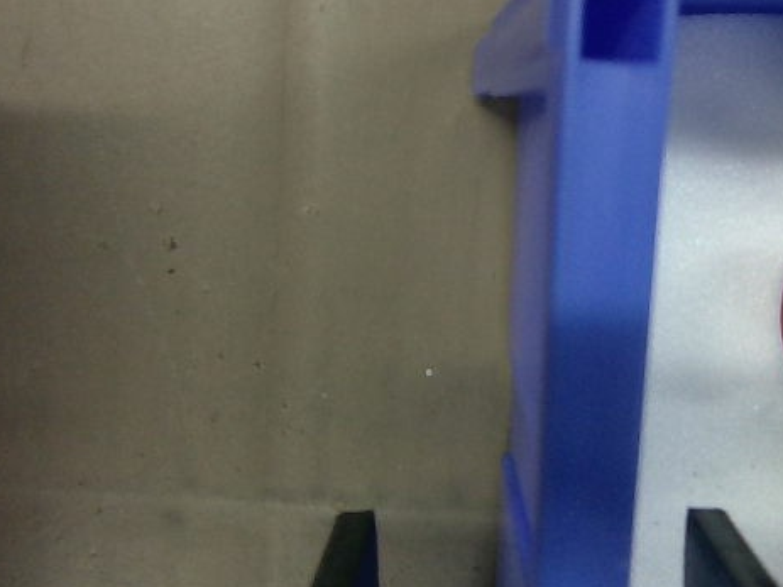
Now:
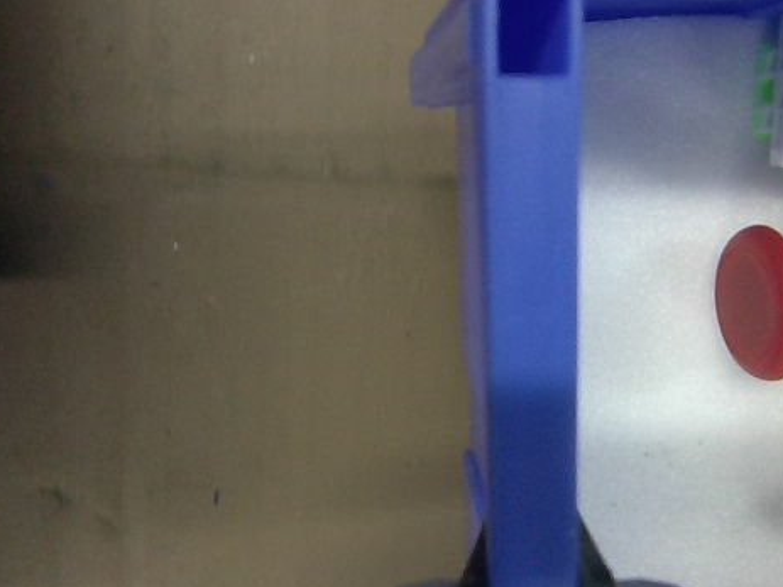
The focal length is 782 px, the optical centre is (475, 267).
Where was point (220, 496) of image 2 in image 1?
out of view
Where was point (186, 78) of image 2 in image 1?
[349, 432]
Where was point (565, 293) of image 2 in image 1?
moved
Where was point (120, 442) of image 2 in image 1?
out of view
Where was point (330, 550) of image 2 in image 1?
out of view
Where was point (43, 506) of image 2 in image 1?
out of view
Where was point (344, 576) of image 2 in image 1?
out of view
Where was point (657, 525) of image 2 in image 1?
out of view
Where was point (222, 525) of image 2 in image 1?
out of view
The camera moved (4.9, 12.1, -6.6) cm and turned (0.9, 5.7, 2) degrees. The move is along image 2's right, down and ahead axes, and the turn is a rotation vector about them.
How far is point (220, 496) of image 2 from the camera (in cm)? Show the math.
Match in image 1: out of view, so can't triangulate
Depth ≈ 30.4 cm
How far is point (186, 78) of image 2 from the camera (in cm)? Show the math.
Match in image 1: (349, 432)
Lens distortion: small
With the camera's turn undone = (349, 432) rotated by (-0.9, -5.7, -2) degrees = (273, 454)
Shift in y = 454 - 78 = 376 px
Pixels from centre = 454 - 267 = 187 px
Depth = (focal length × move down - pixels from centre × move ahead) / shift = (782 × 12.1 - 187 × (-6.6)) / 376 = (9462.2 - (-1234.2)) / 376 = 10696.4 / 376 = 28.4 cm
